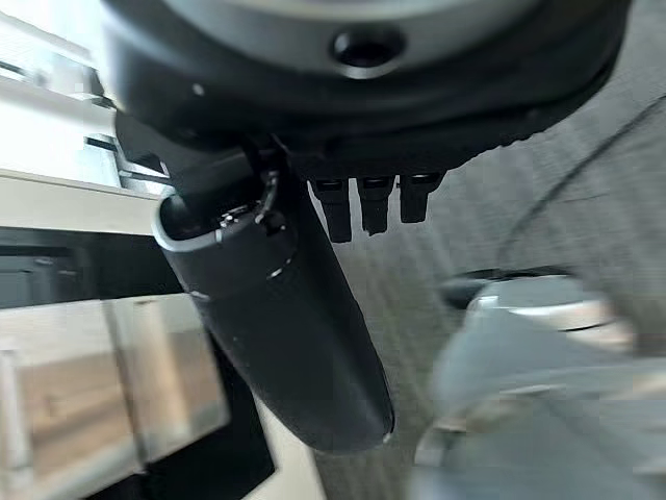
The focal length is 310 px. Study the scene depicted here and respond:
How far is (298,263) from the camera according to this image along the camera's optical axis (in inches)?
3.00

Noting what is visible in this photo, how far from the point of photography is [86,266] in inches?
21.60

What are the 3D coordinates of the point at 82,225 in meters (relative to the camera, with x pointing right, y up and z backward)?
(-0.456, 0.069, -0.577)

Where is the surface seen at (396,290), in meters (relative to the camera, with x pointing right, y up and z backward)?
(0.135, -0.056, -0.642)

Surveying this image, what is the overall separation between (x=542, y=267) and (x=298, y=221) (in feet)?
1.895

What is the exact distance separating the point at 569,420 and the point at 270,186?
224 mm

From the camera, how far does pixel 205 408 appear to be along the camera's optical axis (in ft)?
1.998

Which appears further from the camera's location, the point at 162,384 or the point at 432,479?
the point at 162,384

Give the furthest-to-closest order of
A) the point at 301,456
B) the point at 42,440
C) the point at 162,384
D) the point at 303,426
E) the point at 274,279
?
the point at 301,456 > the point at 162,384 > the point at 42,440 > the point at 303,426 > the point at 274,279

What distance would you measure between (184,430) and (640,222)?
0.812 metres

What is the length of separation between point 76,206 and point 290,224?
69.7cm

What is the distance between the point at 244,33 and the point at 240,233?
3.8 centimetres

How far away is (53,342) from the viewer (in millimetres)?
471

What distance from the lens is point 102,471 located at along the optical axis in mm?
453

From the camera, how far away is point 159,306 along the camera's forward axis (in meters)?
0.615

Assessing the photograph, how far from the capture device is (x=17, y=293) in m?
0.464

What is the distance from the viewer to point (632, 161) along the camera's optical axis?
0.468 metres

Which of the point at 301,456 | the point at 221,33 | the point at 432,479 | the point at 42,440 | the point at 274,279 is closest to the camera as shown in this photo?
the point at 221,33

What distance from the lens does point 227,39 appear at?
4.0cm

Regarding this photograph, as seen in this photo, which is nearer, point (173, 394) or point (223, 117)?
point (223, 117)

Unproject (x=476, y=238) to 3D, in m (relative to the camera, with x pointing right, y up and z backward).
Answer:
(0.264, 0.045, -0.571)

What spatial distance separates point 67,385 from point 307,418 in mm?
539
